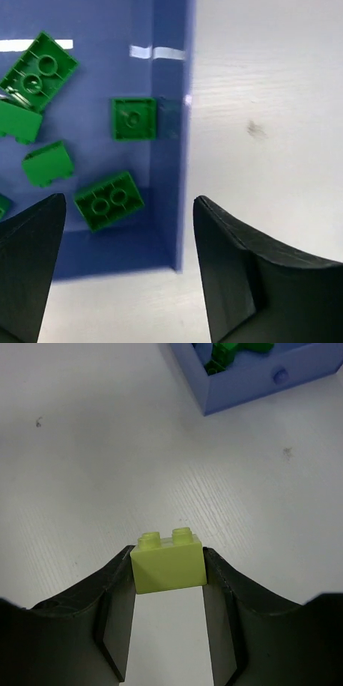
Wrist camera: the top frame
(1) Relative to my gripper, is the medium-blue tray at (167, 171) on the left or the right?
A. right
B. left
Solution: A
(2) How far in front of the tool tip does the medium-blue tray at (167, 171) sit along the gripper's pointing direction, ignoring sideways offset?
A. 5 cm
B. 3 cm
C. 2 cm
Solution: A
